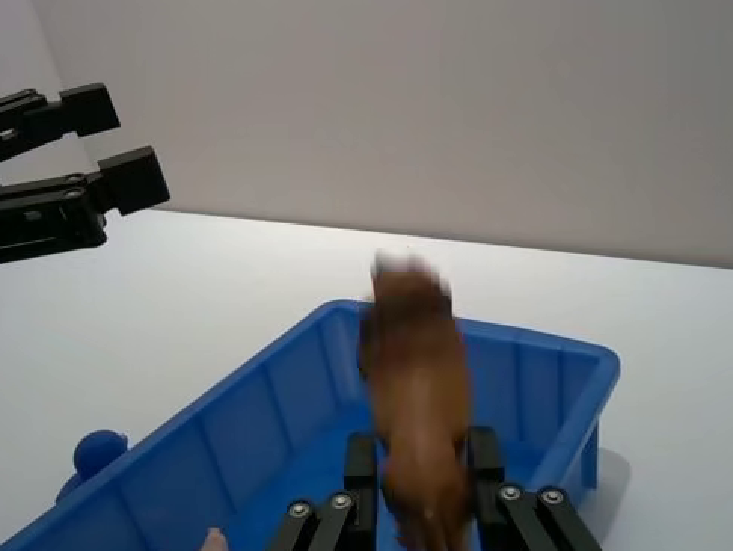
Seen from the camera, the spot at pixel (720, 50) lies further off than the spot at pixel (614, 424) by about 3.2 in.
Seen from the camera, the spot at pixel (86, 11) lies further off than the spot at pixel (599, 273) by about 10.9 in.
Seen from the camera, the spot at pixel (116, 396) lies further off than the spot at pixel (53, 113) by about 7.6 in.
The camera is separated from the spot at pixel (726, 178) by 17.6 in.
Between the spot at pixel (599, 273) and the spot at pixel (86, 11), the distance is 27.2 in.
The spot at pixel (726, 178) and the spot at pixel (53, 113) sit about 17.8 in from each other.
In the real scene, the spot at pixel (614, 424) and the spot at pixel (116, 396) are separated by 13.7 in, point to point.
